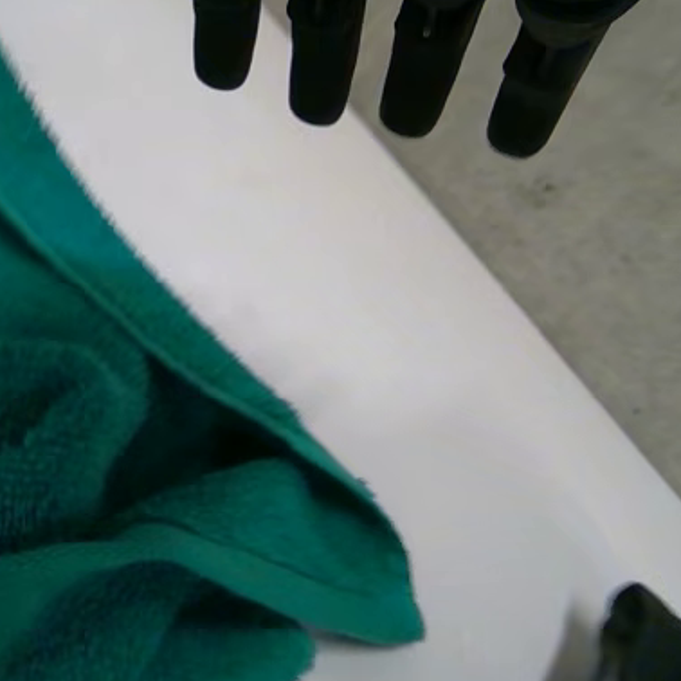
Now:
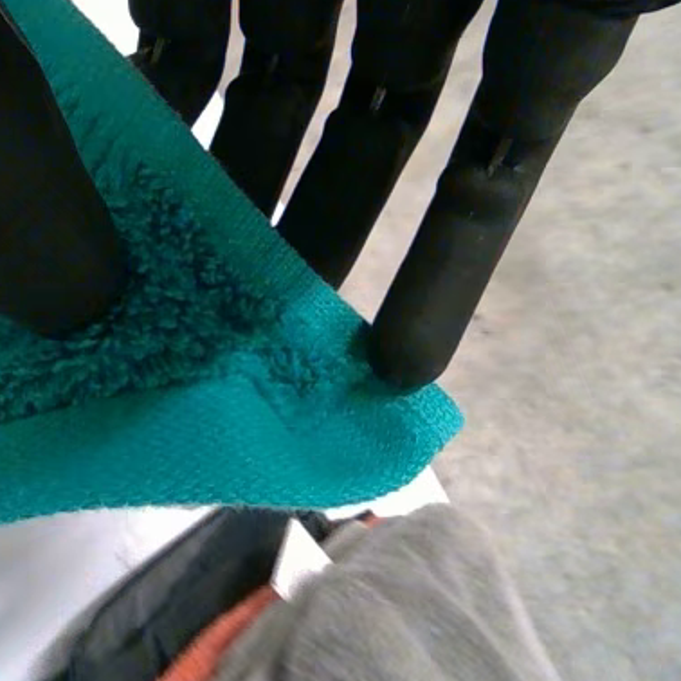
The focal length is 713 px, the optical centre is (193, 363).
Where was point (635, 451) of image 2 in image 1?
out of view
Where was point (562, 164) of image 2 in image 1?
out of view
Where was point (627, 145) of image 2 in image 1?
out of view
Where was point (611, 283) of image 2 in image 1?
out of view
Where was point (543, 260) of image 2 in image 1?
out of view
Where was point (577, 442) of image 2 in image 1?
out of view
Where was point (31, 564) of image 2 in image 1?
out of view
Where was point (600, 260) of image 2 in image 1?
out of view
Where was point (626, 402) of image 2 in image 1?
out of view
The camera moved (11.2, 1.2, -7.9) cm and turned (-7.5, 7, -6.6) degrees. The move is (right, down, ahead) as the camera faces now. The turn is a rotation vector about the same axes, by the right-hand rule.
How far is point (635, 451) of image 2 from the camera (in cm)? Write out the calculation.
In image 1: out of view, so can't triangulate
Depth by eye ~ 59.3 cm
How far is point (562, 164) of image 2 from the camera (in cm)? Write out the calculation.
In image 1: out of view, so can't triangulate
Depth by eye ~ 56.1 cm
